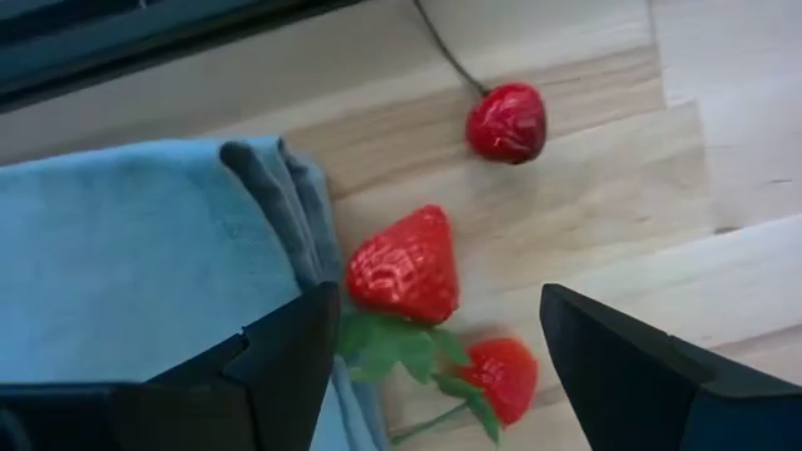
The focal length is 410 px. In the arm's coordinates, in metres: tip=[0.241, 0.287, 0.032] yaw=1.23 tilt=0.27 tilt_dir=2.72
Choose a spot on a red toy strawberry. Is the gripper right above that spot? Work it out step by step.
Red toy strawberry: pixel (405, 264)
Where the gripper would land: (441, 299)
Error right in the picture ≈ -0.010 m
Error up in the picture ≈ 0.009 m
Picture right, in the arm's axes = (cos(yaw), sin(yaw)) = (cos(1.23), sin(1.23)) = (0.334, 0.942)
Picture up, in the arm's axes = (-sin(yaw), cos(yaw)) = (-0.942, 0.334)
Move = error right * picture right + error up * picture up = -0.010 * (0.334, 0.942) + 0.009 * (-0.942, 0.334) = (-0.012, -0.006) m
Target = tip + move = (0.241, 0.287) + (-0.012, -0.006) = (0.229, 0.281) m
Length of the move = sqrt((-0.012)^2 + (-0.006)^2) = 0.013 m
Lined up (within 0.02 m)? 0.013 < 0.02, so yes
